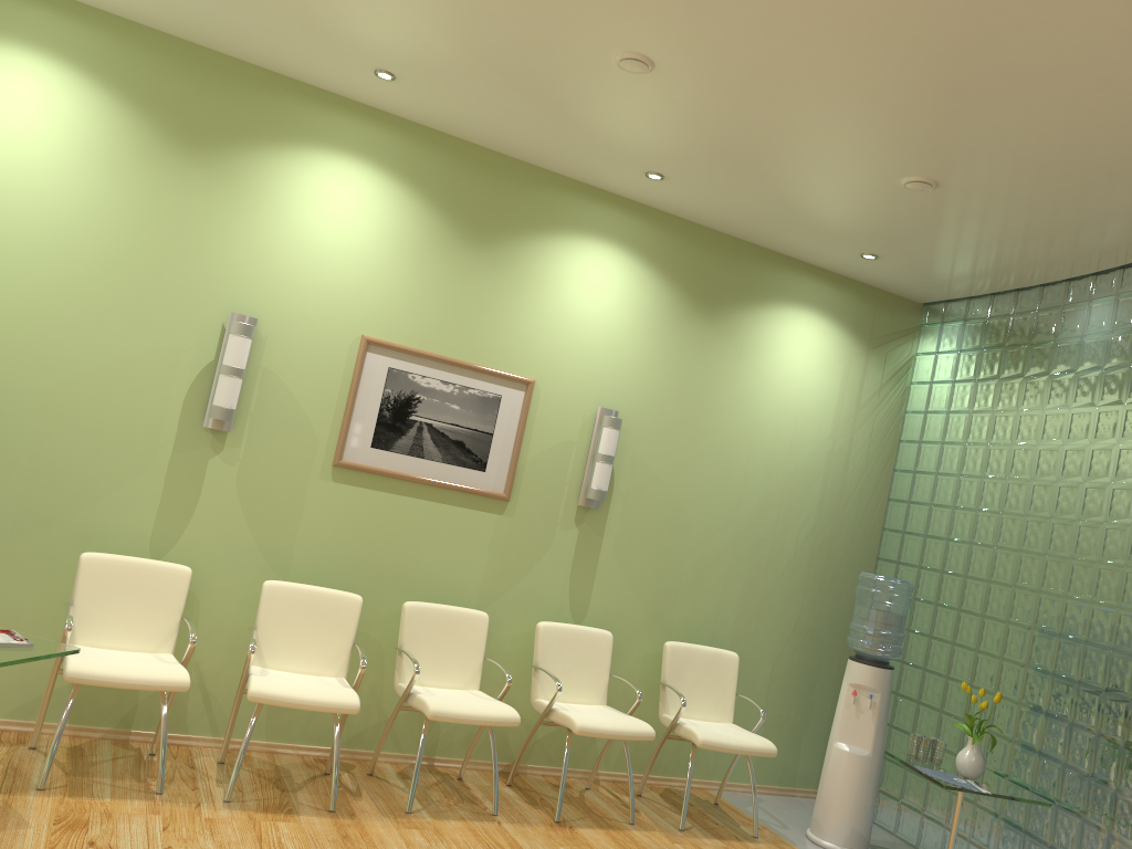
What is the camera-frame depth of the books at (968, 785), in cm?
474.8
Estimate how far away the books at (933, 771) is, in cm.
485.3
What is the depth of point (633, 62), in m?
3.97
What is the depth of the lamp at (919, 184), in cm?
460.2
